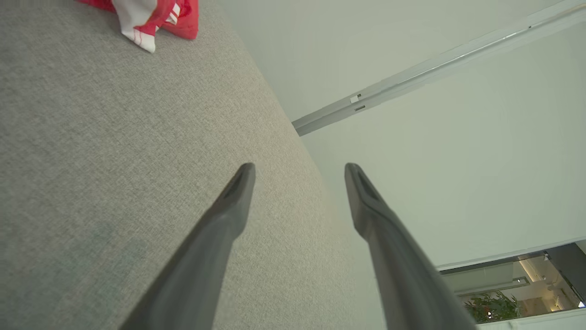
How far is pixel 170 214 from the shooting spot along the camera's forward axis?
162 millimetres

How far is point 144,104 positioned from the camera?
6.75 inches

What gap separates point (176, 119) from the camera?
192mm

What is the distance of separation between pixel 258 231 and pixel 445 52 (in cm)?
71.8

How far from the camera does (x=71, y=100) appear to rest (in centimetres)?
13.0

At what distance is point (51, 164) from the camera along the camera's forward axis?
0.114 m

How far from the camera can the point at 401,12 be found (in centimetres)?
58.5

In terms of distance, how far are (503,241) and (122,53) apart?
4.882ft

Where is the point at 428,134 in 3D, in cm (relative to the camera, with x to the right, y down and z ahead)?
(47.4, -8.2, 77.9)

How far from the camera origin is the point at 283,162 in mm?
340

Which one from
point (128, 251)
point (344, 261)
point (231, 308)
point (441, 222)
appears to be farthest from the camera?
point (441, 222)

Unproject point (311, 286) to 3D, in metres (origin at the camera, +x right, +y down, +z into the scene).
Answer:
(0.025, 0.168, 0.290)

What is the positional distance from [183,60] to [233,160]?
113 mm

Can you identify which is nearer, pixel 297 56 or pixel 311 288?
pixel 311 288

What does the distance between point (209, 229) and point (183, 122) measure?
0.514ft

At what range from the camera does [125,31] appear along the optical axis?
167 millimetres

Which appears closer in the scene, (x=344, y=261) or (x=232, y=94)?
(x=232, y=94)

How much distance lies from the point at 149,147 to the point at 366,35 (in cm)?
65.1

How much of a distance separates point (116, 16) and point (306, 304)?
0.347 metres

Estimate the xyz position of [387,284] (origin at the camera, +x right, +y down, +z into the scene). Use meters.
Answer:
(0.027, 0.037, 0.064)

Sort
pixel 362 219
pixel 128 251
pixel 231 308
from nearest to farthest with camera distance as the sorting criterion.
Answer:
pixel 362 219 < pixel 128 251 < pixel 231 308

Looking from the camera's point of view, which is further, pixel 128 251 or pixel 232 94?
pixel 232 94

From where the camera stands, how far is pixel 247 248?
217 millimetres
